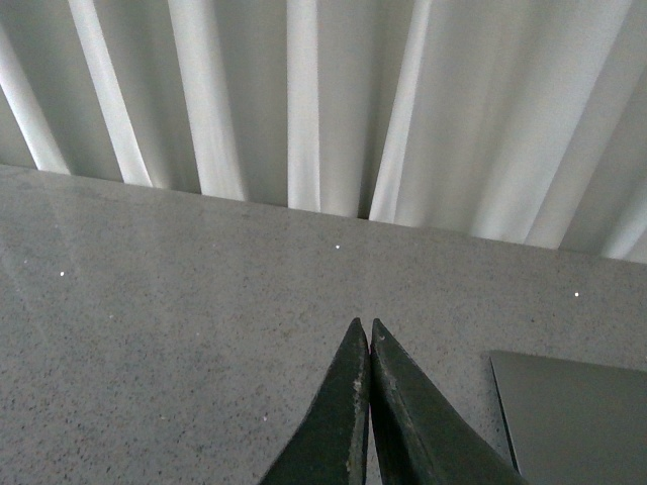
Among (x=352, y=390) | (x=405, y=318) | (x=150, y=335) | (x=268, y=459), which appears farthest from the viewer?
(x=405, y=318)

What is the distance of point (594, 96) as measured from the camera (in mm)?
448

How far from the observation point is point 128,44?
20.53 inches

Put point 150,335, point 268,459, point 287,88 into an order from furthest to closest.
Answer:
point 287,88
point 150,335
point 268,459

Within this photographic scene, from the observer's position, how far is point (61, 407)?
33.4 cm

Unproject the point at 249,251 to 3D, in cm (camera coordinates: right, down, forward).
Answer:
(-9.7, 0.3, 53.4)

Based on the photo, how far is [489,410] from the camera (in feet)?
1.174

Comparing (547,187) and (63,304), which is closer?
(63,304)

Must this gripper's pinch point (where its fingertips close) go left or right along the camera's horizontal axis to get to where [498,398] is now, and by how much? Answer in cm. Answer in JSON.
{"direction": "right", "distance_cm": 15.3}

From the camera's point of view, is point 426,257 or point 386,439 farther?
point 426,257

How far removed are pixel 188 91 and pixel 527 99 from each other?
43.4 centimetres

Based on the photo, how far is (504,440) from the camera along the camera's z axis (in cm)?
33.5

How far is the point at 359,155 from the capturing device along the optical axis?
56.3 centimetres

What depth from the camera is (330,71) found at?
474 mm

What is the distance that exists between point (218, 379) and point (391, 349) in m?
0.316

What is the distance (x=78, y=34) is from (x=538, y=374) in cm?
68.3

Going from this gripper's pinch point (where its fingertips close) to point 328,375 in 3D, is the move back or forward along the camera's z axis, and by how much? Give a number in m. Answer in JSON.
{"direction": "back", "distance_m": 0.025}

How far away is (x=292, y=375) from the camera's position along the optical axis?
375mm

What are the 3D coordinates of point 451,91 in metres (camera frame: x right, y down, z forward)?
(0.156, -0.191, 0.487)

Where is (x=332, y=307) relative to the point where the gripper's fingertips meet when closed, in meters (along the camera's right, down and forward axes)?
(0.002, 0.044, 0.352)

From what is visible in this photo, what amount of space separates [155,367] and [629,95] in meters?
0.579

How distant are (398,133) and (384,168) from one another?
57 mm

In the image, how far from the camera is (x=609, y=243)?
0.584 meters

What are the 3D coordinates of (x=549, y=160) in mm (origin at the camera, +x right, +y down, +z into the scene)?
(285, -112, 504)

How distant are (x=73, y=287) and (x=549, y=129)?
0.589 metres

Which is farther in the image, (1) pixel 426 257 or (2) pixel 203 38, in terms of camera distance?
(1) pixel 426 257

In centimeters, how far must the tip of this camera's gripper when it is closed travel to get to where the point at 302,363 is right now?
30.1
